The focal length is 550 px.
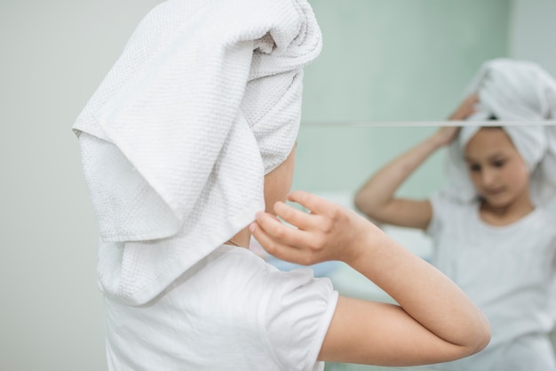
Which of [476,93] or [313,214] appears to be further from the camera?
[476,93]

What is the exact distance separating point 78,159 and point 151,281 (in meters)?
0.88

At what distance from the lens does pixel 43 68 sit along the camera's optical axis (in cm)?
136

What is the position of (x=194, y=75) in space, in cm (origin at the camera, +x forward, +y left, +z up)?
(60, 9, 12)

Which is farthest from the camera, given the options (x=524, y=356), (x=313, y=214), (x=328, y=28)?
(x=328, y=28)

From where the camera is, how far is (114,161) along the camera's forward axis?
67 centimetres

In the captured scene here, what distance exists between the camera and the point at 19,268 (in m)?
1.42

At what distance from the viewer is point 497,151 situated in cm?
118

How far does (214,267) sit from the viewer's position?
0.68 m

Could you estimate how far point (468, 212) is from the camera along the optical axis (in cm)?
123

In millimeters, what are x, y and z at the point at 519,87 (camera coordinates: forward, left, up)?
(1155, -507, 205)

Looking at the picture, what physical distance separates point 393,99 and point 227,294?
81 cm

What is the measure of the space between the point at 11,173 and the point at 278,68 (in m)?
0.98

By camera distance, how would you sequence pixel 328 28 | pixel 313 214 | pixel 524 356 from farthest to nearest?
1. pixel 328 28
2. pixel 524 356
3. pixel 313 214

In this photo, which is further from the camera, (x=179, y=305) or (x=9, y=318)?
(x=9, y=318)

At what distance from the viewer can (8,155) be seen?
1375 millimetres

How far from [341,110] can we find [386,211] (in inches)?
11.1

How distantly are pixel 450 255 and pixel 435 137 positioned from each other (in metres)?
0.27

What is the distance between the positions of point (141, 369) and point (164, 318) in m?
0.10

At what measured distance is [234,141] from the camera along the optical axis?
625 millimetres

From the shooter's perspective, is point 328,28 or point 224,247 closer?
point 224,247

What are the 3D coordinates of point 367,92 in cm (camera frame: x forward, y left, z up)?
(135, -22, 23)

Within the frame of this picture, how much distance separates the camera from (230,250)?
696 mm
